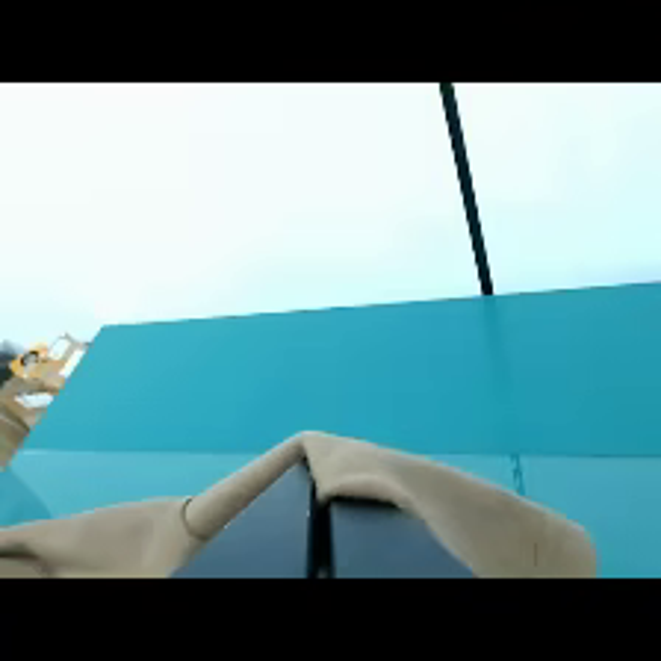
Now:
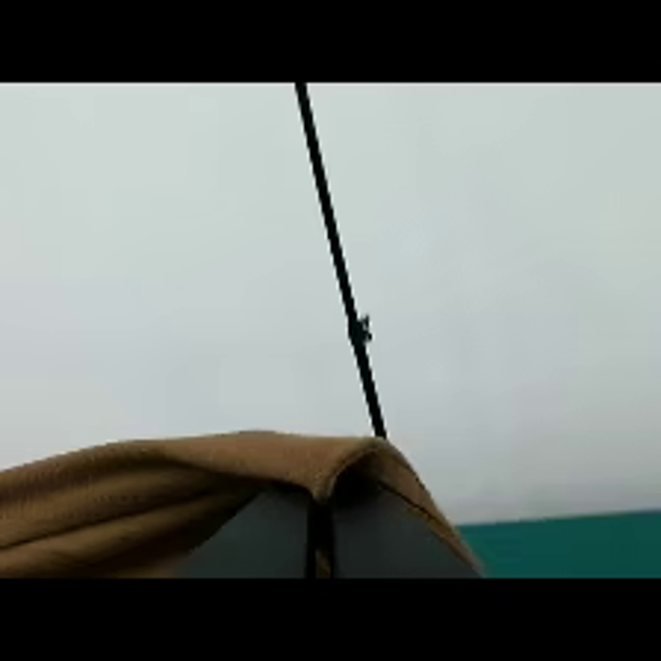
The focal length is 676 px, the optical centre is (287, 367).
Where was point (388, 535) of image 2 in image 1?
on the gripper
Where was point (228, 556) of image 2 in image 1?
on the gripper
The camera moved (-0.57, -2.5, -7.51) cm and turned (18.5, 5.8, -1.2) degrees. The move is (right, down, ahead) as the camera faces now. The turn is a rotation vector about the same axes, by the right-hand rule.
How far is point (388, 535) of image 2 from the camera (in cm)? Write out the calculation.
In image 1: it moves with the camera, so can't triangulate
Estimated depth ≈ 11.9 cm
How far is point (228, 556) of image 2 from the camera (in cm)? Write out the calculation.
In image 1: it moves with the camera, so can't triangulate
Estimated depth ≈ 11.2 cm
